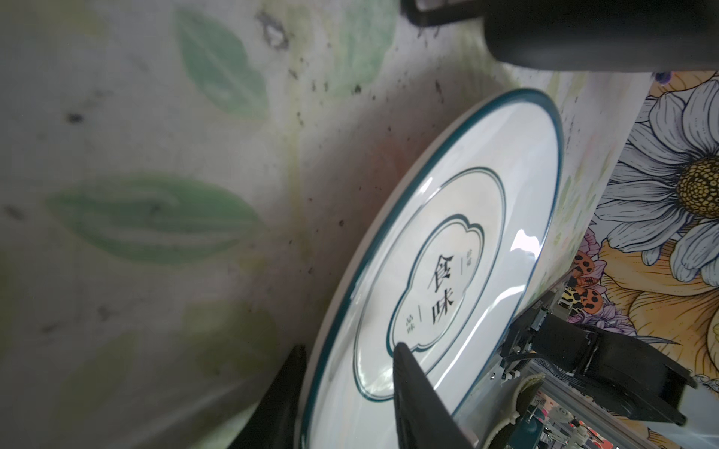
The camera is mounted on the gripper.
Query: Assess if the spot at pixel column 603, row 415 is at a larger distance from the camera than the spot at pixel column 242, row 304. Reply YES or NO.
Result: YES
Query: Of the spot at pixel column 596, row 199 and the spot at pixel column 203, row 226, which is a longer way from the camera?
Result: the spot at pixel column 596, row 199
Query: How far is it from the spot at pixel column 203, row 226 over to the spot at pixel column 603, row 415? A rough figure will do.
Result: 90 cm
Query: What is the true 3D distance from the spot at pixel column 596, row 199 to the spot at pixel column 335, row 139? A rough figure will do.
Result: 62 cm
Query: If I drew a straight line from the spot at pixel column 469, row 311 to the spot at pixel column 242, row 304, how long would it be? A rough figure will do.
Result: 16 cm
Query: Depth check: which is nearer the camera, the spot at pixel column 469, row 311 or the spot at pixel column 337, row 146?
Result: the spot at pixel column 337, row 146
